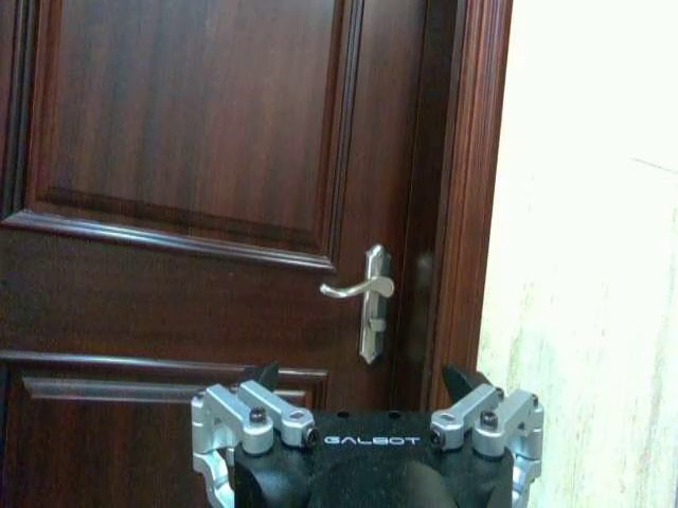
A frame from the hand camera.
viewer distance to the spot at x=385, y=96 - 54.4 cm.
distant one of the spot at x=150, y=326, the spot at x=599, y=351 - The spot at x=599, y=351.
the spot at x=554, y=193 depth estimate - 52.5 cm.
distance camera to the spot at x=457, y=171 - 48.1 cm.
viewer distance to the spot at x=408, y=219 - 54.9 cm.
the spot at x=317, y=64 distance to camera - 51.4 cm.
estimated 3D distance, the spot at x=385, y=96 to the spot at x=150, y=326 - 42.8 cm.
